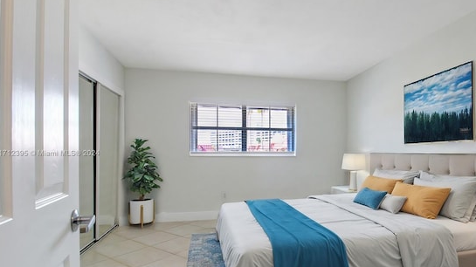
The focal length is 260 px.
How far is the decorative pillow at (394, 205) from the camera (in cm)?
282.8
